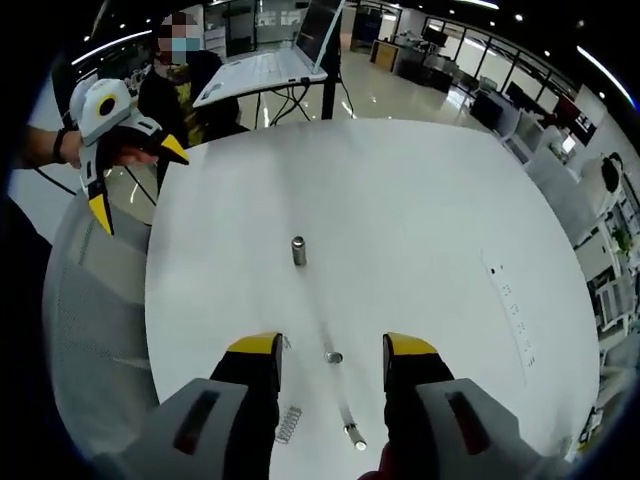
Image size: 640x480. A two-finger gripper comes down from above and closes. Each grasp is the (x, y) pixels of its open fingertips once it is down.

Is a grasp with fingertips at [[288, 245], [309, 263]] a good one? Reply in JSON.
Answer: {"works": true}

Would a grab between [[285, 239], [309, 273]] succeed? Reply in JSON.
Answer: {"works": true}

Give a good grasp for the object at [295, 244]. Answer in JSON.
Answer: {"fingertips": [[284, 255], [313, 252]]}

